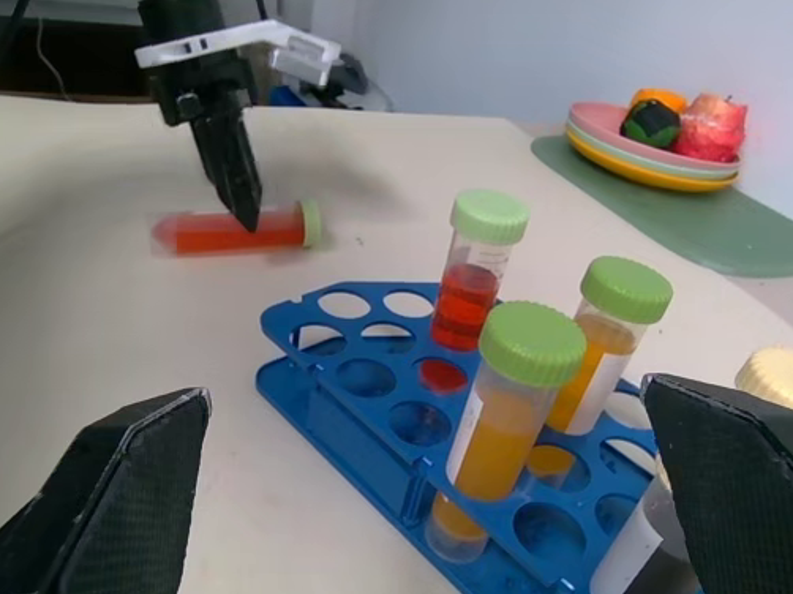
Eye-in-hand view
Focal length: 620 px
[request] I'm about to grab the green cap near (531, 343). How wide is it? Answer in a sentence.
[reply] I'd estimate 0.031 meters.
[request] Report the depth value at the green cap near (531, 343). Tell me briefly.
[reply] Close to 0.193 meters.
